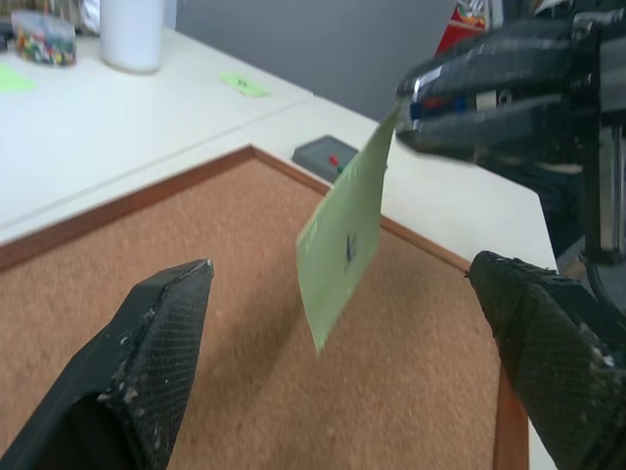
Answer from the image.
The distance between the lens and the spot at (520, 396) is 7.8 centimeters.
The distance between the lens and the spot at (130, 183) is 30.4 centimeters.
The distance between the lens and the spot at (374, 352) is 22.7 centimeters.
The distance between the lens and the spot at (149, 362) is 6.3 centimeters.
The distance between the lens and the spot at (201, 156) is 37.5 centimeters.
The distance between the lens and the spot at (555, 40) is 10.1 centimeters.
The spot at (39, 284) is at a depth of 19.6 centimeters.
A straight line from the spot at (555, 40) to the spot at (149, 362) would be 12.3 centimeters long.
